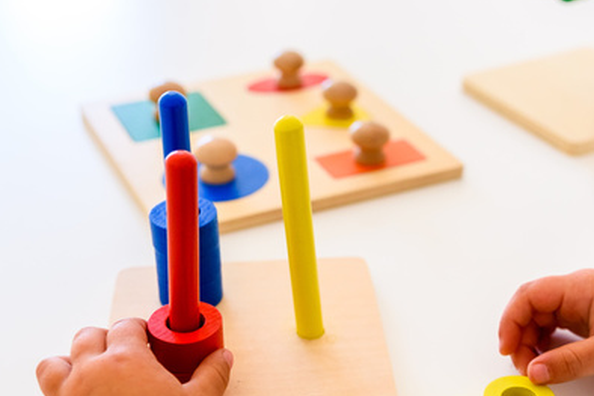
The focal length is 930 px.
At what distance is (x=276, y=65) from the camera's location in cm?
109

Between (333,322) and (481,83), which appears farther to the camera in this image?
(481,83)

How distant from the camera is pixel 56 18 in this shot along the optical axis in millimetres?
1310

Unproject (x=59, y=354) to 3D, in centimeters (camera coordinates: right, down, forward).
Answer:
(-17, 11, 68)

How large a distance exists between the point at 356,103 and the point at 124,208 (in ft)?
1.01

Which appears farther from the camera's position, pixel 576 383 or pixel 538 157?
pixel 538 157

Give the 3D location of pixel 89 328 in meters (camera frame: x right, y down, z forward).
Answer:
(-0.14, 0.09, 0.63)

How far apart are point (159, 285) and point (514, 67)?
0.62m

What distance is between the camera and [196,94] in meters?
1.08

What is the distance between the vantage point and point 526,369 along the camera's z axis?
0.64m

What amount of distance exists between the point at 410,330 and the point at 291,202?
0.16 meters

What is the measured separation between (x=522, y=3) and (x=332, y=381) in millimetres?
891

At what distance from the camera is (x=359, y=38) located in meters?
1.25

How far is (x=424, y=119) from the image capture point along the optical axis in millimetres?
1054

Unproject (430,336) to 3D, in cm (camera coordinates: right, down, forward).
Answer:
(10, 11, 70)

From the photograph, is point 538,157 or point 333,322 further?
point 538,157

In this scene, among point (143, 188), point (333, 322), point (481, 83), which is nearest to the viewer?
point (333, 322)

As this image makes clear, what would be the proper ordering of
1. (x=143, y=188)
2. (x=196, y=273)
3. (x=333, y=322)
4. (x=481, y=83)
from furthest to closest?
(x=481, y=83) > (x=143, y=188) > (x=333, y=322) > (x=196, y=273)

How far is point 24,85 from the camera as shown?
1.13 metres

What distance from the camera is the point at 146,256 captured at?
31.9 inches

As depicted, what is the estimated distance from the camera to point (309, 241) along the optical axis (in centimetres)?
65

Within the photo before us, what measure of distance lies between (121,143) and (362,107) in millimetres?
267

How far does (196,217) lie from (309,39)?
2.37 ft
